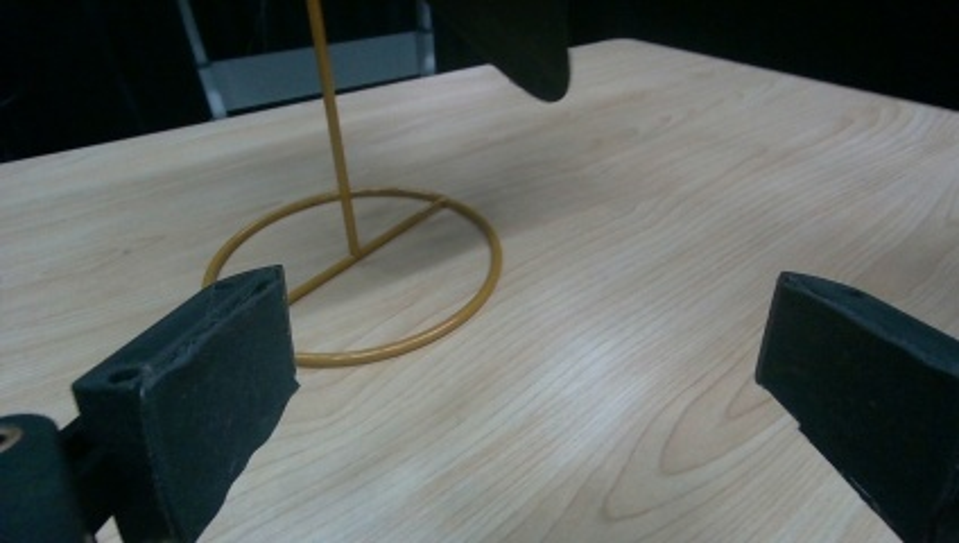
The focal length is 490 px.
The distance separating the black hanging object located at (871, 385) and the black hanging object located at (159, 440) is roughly 0.107 m.
